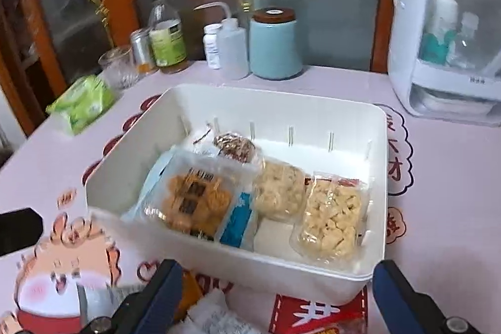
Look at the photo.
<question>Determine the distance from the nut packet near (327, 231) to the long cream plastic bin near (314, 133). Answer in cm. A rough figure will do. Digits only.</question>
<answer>17</answer>
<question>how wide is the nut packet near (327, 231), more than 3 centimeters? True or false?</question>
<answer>True.</answer>
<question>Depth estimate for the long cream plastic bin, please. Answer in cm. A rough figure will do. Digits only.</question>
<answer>41</answer>
